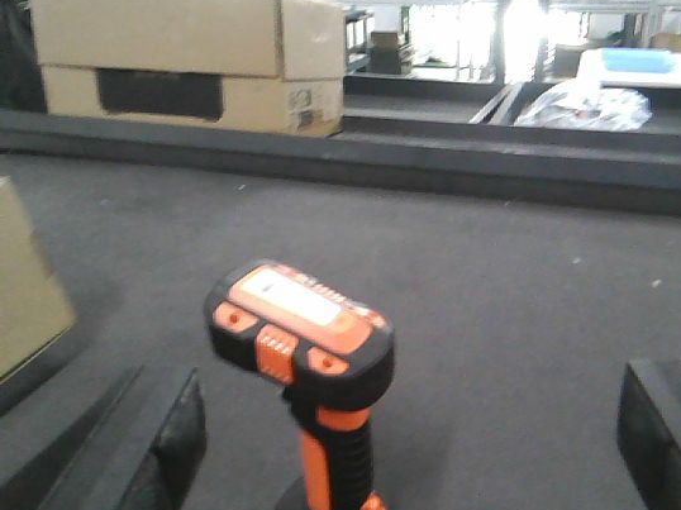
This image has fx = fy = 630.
<question>Estimate the real-world distance between the raised dark ledge and the dark printed panel.</question>
<answer>23.9 in.</answer>
